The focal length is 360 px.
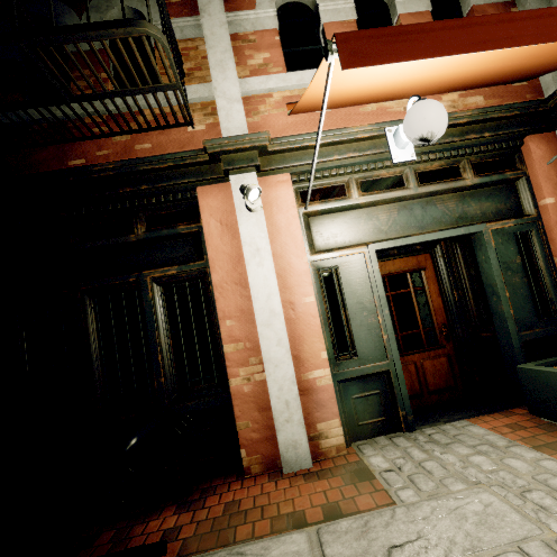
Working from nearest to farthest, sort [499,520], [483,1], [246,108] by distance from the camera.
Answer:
1. [499,520]
2. [246,108]
3. [483,1]

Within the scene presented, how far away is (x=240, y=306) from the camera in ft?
12.6

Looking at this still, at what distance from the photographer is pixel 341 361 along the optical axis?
400 centimetres

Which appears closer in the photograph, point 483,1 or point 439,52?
point 439,52

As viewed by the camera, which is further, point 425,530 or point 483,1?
point 483,1

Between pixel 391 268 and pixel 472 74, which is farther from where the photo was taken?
pixel 391 268

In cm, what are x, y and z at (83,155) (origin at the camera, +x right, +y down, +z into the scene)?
(-214, -135, 404)

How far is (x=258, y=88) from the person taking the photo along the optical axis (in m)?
4.15

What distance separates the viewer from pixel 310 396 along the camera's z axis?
12.3 feet

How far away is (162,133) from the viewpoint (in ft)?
13.5

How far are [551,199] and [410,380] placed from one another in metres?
2.88

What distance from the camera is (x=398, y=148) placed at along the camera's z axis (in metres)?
3.04

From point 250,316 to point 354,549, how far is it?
7.36 feet

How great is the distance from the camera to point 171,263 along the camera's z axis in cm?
410

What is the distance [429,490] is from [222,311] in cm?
242

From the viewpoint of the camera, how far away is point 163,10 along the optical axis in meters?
3.27

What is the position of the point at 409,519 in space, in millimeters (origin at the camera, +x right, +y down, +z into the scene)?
(841, 1545, 2267)

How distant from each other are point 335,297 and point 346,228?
82 centimetres

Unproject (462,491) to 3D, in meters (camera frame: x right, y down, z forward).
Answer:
(1.29, 1.49, 2.46)

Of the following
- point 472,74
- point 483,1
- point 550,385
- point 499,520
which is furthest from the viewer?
point 483,1

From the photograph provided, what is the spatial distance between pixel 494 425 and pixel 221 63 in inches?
192

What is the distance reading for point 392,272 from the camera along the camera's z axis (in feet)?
17.2

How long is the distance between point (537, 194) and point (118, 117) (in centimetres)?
502
